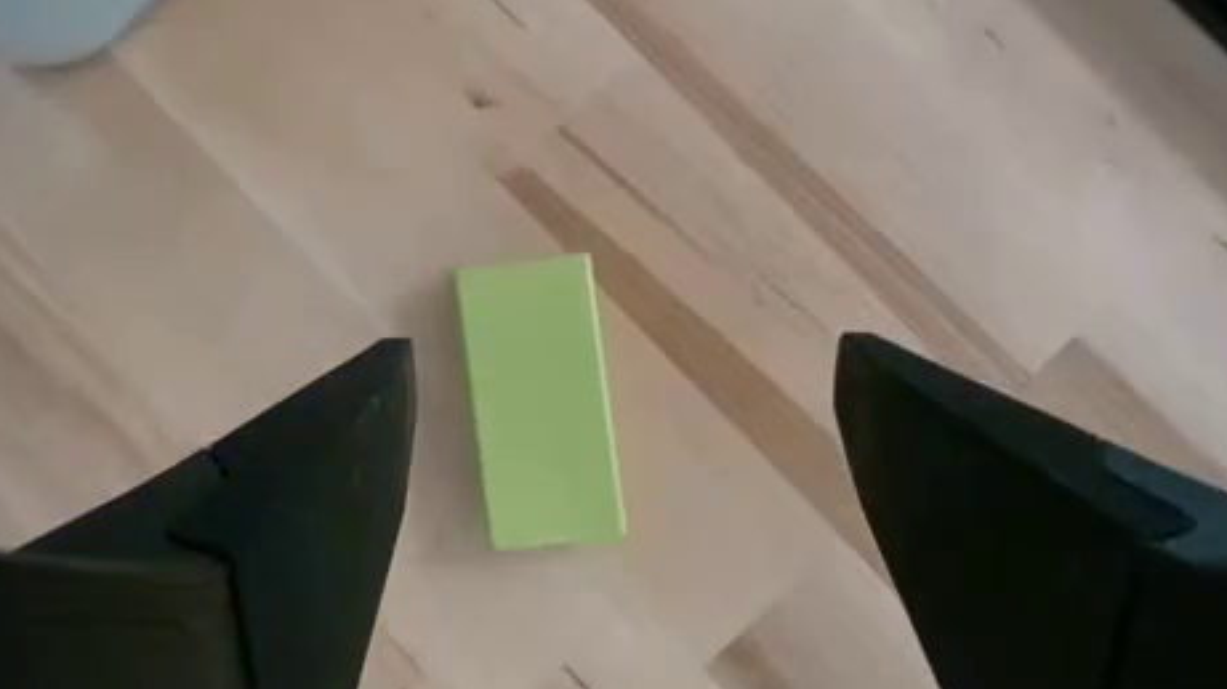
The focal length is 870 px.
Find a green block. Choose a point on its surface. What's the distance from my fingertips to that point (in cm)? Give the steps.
Where the fingertips would meet: at (639, 370), depth ~ 10.9 cm
Green block: at (528, 301), depth ~ 18.4 cm
Forward = object depth - fingertip depth = 18.4 - 10.9 = 7.5 cm
Right of the fingertips ~ -1.6 cm
Down from the fingertips ~ -0.2 cm
Straight-line distance = sqrt(forward**2 + right**2 + down**2) = sqrt(7.5**2 + (-1.6)**2 + (-0.2)**2) = 7.7 cm
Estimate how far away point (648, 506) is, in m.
0.20
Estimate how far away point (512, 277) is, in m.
0.18
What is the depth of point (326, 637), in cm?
7.6
